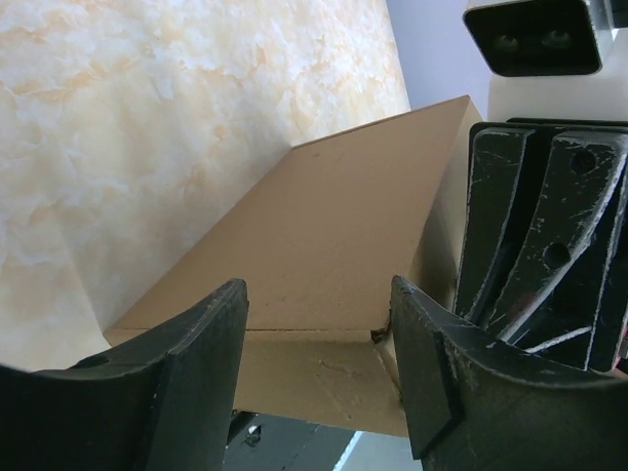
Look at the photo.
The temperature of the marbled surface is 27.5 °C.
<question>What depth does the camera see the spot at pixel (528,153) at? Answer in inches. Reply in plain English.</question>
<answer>Estimated at 5.9 inches.</answer>
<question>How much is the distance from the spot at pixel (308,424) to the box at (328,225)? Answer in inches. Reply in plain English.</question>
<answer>Somewhere around 9.4 inches.</answer>
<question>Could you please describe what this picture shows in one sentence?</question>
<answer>A close-up wrist-camera view shows two dark gripper fingers at a brown cardboard box, with a cream marbled surface behind it and black mechanical parts on the right.</answer>
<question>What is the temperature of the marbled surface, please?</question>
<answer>The temperature of the marbled surface is 27.5 °C.</answer>
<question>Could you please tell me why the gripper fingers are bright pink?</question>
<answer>The gripper fingers are actually black or dark grey, not bright pink.</answer>
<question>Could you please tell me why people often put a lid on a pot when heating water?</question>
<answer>A lid keeps heat and steam in, so the water boils faster.</answer>
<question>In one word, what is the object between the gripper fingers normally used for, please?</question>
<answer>Storage</answer>
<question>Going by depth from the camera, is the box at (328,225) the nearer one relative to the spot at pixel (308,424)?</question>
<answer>Yes.</answer>
